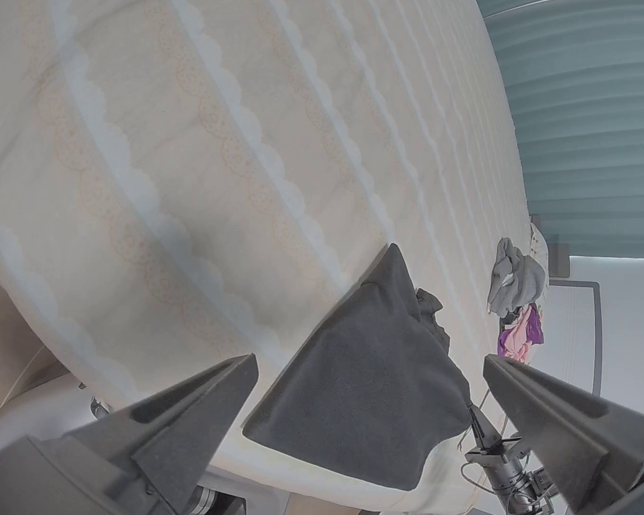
Q1. Compute the depth of point 300,44 in camera coordinates.
(A) 83 millimeters
(B) 161 millimeters
A1. B

Q2. Compute the depth of point 453,314 in camera coordinates.
(A) 622 millimeters
(B) 361 millimeters
A2. B

Q3. Compute the depth of point 267,404 in camera coordinates.
(A) 159 millimeters
(B) 226 millimeters
A3. A

Q4. Compute the depth of point 438,345 in camera coordinates.
(A) 2716 millimeters
(B) 276 millimeters
(C) 592 millimeters
(D) 1268 millimeters
A4. B

Q5. Compute the depth of point 328,52 in camera coordinates.
(A) 256 millimeters
(B) 178 millimeters
A5. B

